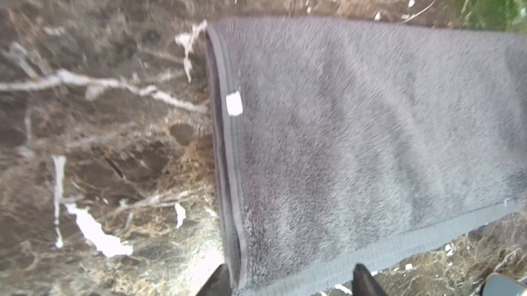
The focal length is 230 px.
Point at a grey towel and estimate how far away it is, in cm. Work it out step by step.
Pixel: (382, 145)
Endpoints: (374, 22), (393, 263)
Apparent size = √((393 − 374)² + (263 − 22)²) = 242 px
Actual size ≈ 21.8 cm
Distance from the camera = focal length × actual size ÷ apparent size = 230 × 21.8 ÷ 242 = 20.7 cm
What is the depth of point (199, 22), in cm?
17.9
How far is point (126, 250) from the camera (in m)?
0.163
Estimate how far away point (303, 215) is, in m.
0.175
